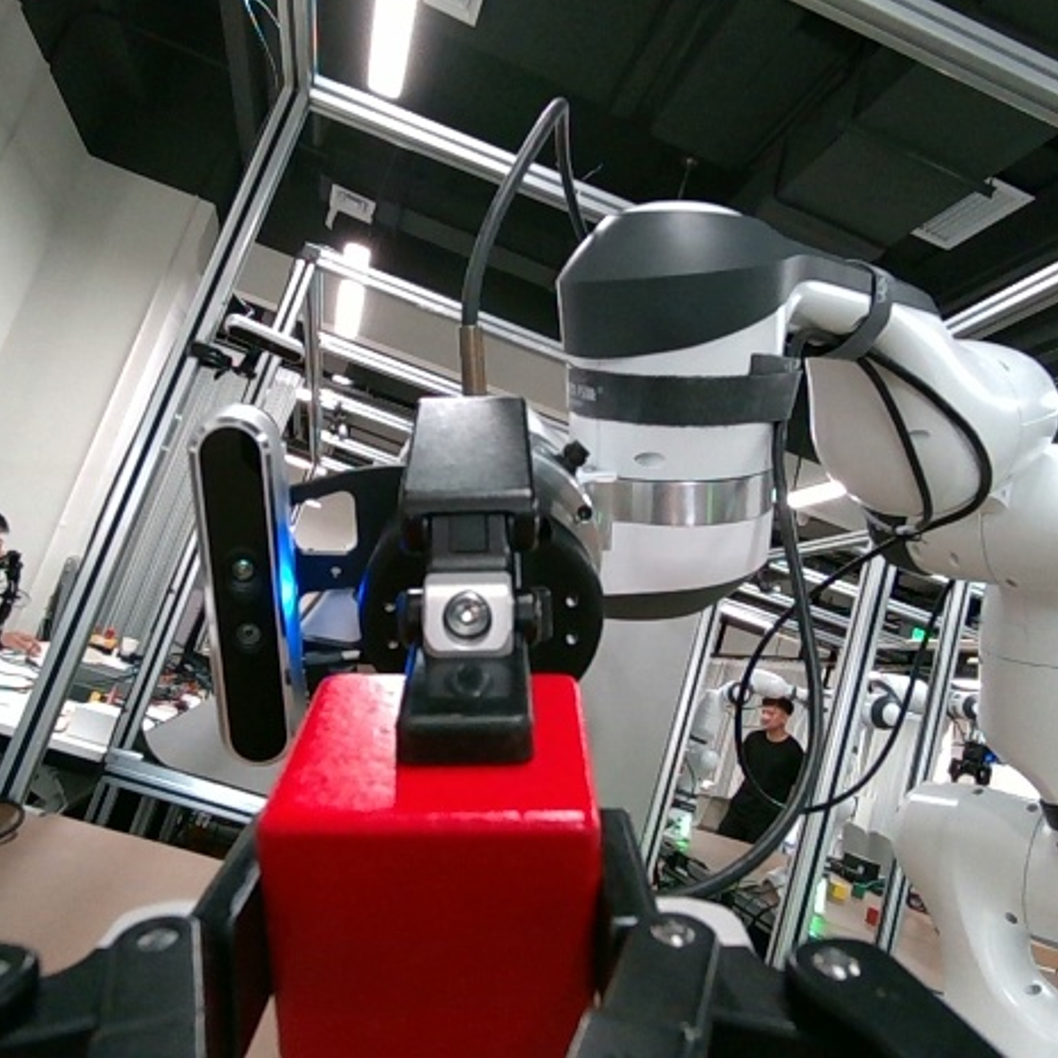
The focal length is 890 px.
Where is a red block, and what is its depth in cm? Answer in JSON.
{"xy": [428, 888], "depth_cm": 12.2}
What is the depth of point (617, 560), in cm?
36.5
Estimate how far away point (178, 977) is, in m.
0.106
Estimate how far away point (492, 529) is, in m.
0.158
